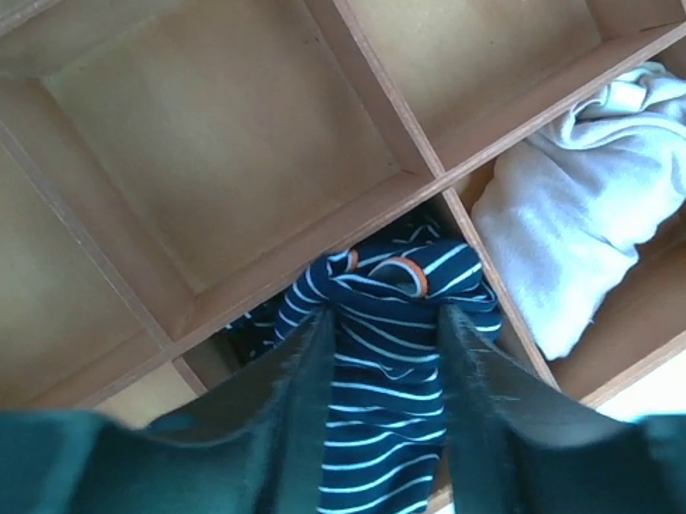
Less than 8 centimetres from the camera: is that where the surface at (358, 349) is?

No

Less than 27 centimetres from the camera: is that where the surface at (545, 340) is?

Yes

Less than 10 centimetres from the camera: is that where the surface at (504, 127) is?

No

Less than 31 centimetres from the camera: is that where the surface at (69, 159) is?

Yes

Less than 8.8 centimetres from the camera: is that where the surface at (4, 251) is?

No

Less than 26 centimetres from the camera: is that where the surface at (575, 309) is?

Yes

